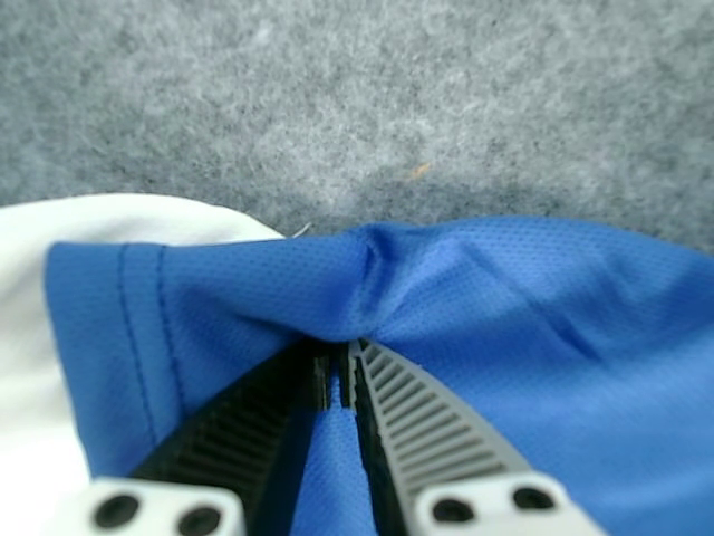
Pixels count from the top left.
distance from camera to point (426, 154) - 3.8 inches.
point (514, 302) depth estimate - 4.6 inches.
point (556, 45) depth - 3.6 inches.
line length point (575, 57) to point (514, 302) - 2.0 inches.
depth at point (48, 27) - 3.6 inches.
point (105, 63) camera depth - 3.7 inches.
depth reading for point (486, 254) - 4.4 inches.
